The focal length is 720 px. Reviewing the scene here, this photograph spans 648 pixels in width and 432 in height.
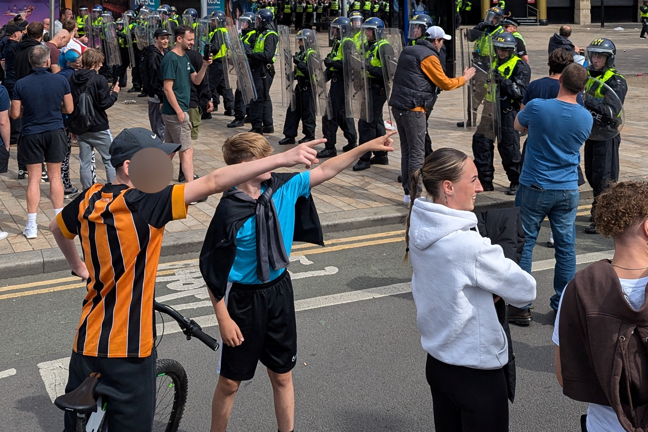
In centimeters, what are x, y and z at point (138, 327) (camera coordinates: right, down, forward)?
(-75, 45, 292)

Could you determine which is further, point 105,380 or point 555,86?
point 555,86

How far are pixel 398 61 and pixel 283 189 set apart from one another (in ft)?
17.0

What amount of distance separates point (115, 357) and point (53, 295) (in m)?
3.53

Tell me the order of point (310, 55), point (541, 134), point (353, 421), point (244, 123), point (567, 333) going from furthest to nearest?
point (244, 123) > point (310, 55) > point (541, 134) > point (353, 421) > point (567, 333)

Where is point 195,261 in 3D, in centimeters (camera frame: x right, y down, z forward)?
(-126, 44, 706)

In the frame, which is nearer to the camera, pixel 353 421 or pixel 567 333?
pixel 567 333

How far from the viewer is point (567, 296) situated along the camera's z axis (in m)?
2.50

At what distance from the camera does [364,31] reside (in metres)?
10.2

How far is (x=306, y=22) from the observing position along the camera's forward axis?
129ft

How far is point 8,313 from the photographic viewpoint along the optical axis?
5.72 metres

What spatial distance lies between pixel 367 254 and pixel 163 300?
6.86 ft

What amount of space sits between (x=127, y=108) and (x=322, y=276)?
10846mm

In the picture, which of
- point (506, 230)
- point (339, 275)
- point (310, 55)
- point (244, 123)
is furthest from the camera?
point (244, 123)

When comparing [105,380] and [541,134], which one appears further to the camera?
[541,134]

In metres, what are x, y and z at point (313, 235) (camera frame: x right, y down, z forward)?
(-0.05, 0.10, 3.59)

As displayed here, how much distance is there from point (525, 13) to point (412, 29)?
108ft

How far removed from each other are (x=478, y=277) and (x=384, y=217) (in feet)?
17.5

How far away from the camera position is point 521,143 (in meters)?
11.7

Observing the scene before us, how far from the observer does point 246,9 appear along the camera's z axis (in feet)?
91.4

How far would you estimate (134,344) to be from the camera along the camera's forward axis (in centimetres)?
292

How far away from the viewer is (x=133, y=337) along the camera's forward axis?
2.91 metres

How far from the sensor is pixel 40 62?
743cm
